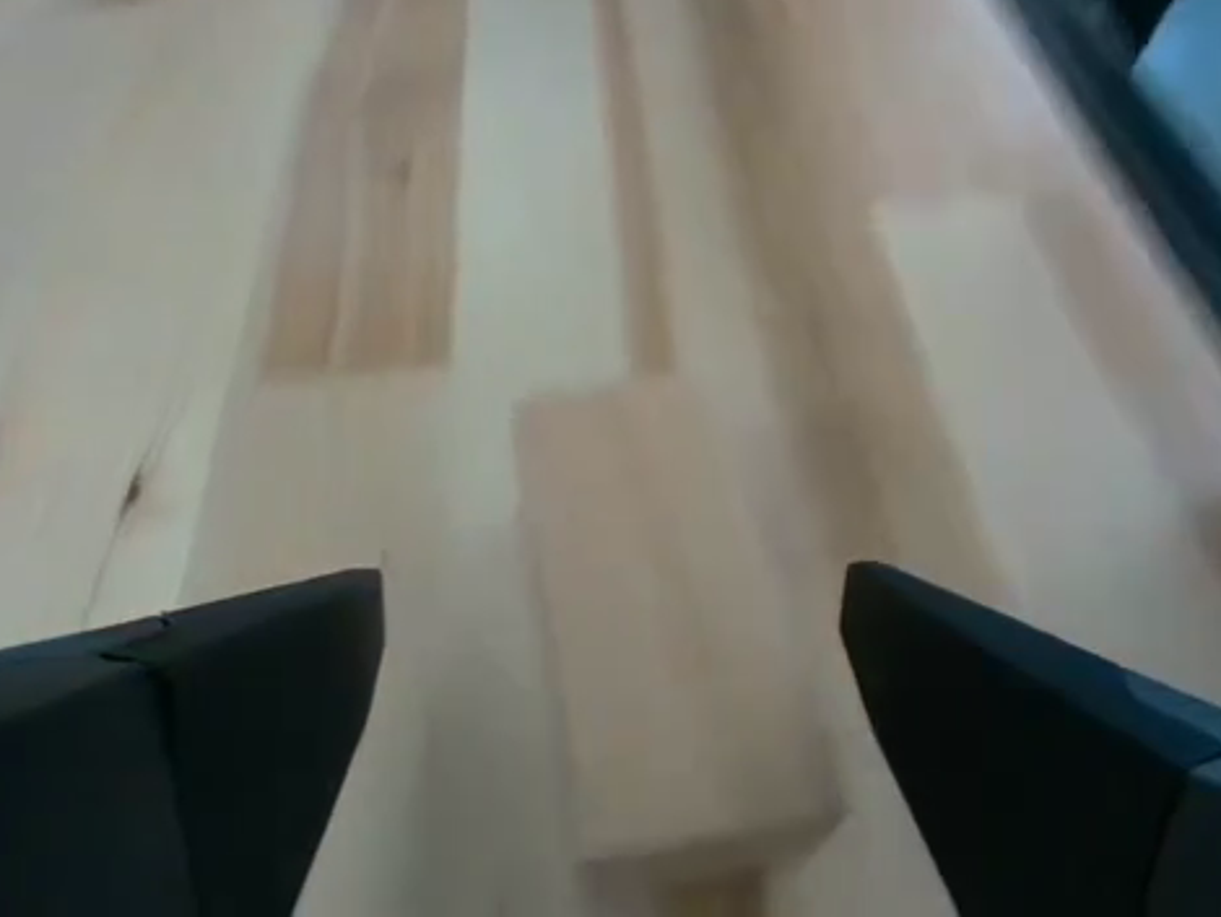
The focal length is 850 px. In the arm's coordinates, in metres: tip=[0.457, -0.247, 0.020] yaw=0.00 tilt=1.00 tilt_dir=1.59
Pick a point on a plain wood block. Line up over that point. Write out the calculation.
Plain wood block: at (676, 629)
Where the gripper would land: (607, 664)
Gap right in the image: about 0.011 m
Gap up in the image: about 0.004 m
Image right, in the arm's axes = (cos(yaw), sin(yaw)) = (cos(0.00), sin(0.00)) = (1.000, 0.000)
Image up, in the arm's axes = (-sin(yaw), cos(yaw)) = (0.000, 1.000)
Move = gap right * image right + gap up * image up = 0.011 * (1.000, 0.000) + 0.004 * (0.000, 1.000) = (0.011, 0.004) m
Target = tip + move = (0.457, -0.247) + (0.011, 0.004) = (0.468, -0.243) m
Distance to move = sqrt(0.011^2 + 0.004^2) = 0.012 m
Lined up before moving (within 0.02 m)? 0.012 < 0.02, so yes
